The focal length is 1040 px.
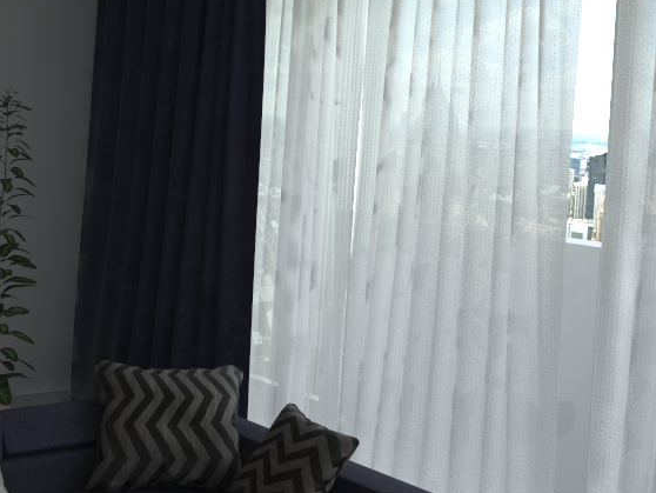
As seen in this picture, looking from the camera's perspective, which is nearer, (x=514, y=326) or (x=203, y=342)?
(x=514, y=326)

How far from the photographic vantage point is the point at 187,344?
544 cm

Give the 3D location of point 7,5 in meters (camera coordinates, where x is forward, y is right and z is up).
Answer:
(5.69, -1.81, 1.35)

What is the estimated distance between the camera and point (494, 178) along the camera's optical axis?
4130 millimetres

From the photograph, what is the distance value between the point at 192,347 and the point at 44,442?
61.2 inches

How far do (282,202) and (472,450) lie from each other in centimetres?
144

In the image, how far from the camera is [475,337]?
4.18 metres

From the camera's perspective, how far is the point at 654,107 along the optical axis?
3454 millimetres

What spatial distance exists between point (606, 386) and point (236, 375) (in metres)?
1.45

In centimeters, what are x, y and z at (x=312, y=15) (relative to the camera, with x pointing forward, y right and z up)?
(487, -7, 110)

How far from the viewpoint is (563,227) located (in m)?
3.85

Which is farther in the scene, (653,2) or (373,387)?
(373,387)

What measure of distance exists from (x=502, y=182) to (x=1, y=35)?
3140 mm

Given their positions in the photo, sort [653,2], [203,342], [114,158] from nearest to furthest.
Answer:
[653,2]
[203,342]
[114,158]

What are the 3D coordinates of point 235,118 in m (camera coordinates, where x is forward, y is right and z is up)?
(5.12, -0.46, 0.64)

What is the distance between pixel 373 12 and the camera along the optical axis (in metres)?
4.54

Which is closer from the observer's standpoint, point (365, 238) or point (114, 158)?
point (365, 238)

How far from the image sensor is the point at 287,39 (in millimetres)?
4974

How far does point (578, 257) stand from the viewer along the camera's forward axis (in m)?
3.94

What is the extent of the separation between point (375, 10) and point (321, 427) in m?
1.82

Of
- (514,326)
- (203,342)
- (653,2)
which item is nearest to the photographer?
(653,2)

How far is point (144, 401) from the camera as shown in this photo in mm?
4070

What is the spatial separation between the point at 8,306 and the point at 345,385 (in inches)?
89.9
